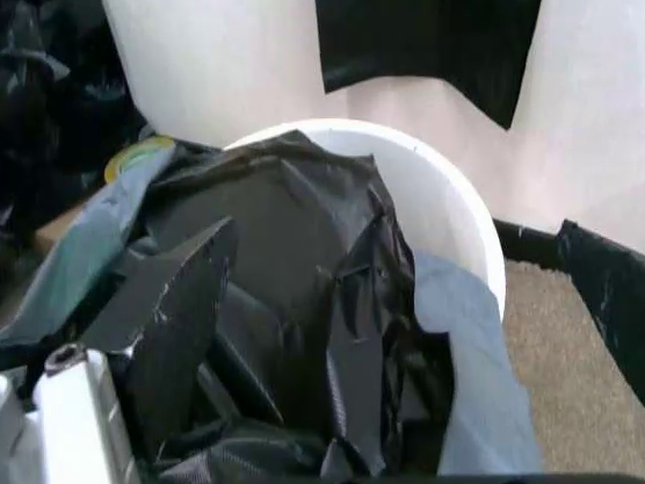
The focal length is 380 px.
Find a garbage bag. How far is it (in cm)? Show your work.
Position in the image: (446, 11)
Edges: (319, 35), (531, 35)
Size in pixels = 531 - 319 = 212 px
Real size ≈ 25.4 cm
Depth = focal length × real size / size in pixels = 380 × 25.4 / 212 = 45.5 cm
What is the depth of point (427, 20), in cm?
49.0
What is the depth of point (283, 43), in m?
0.589
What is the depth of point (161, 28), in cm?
65.6
